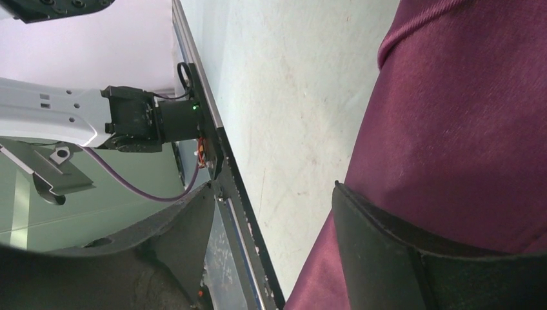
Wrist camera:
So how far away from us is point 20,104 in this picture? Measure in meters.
0.283 meters.
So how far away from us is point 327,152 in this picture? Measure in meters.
0.163 meters.
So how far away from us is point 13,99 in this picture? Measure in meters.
0.279 meters.
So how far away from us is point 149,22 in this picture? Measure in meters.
0.598 meters.
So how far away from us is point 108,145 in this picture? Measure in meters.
0.371 meters.
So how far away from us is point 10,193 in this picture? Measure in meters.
1.358 meters.
